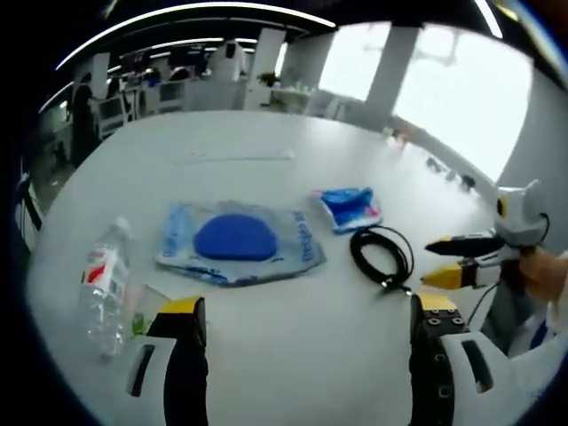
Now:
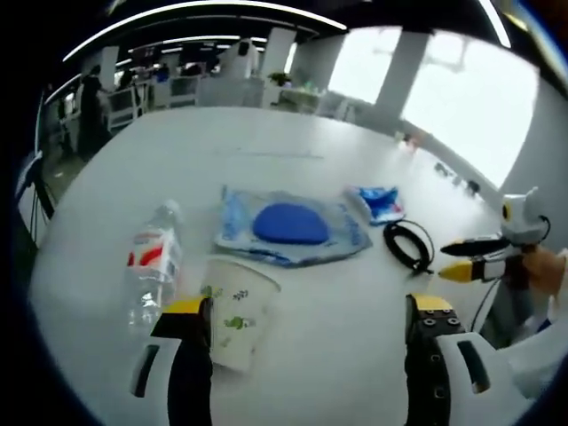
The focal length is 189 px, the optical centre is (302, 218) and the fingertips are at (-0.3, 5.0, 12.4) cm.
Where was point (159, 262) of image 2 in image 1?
[101, 281]
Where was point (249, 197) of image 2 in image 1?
[196, 209]
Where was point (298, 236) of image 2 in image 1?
[240, 251]
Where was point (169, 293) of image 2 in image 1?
[112, 310]
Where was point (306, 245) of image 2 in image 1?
[248, 261]
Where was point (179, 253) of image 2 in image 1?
[125, 271]
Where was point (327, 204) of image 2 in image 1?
[280, 213]
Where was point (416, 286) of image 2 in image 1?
[387, 307]
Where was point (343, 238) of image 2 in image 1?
[293, 252]
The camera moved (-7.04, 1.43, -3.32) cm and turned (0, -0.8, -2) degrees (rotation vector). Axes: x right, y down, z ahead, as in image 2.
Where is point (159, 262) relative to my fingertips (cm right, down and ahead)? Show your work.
Same point in image 1: (101, 281)
Lens distortion: too large to triangulate
Depth ~ 13.1 cm
Right of the camera ~ -12.9 cm
Down from the camera ~ 4.0 cm
From the fingertips = (right, down, depth) - fingertips = (-12.9, 4.0, 13.1) - (-0.3, 5.0, 12.4) = (-12.6, -1.0, 0.7) cm
Between the fingers? no
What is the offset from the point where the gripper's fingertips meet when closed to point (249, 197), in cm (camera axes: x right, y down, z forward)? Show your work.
Same point in image 1: (196, 209)
Lens distortion: too large to triangulate
Depth ~ 28.3 cm
Right of the camera ~ -8.1 cm
Down from the camera ~ -3.2 cm
From the fingertips = (right, down, depth) - fingertips = (-8.1, -3.2, 28.3) - (-0.3, 5.0, 12.4) = (-7.8, -8.2, 15.9) cm
Between the fingers? no
